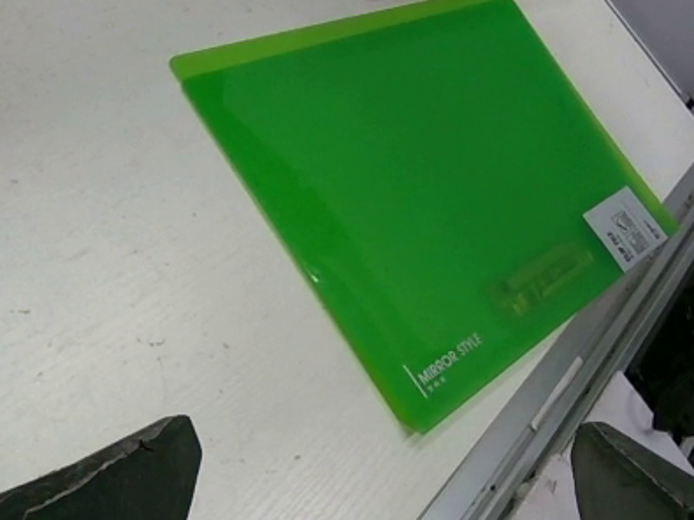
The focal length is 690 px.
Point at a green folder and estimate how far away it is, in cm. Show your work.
Position in the image: (413, 144)
Edge pixels: (324, 24), (546, 335)
Span in pixels = sqrt((546 - 324)**2 + (335 - 24)**2) = 382 px
True span ~ 24.7 cm
Distance = focal length * true span / span in pixels = 690 * 24.7 / 382 = 44.6 cm
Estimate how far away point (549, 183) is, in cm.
50.4
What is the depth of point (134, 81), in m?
0.36
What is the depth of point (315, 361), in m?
0.37
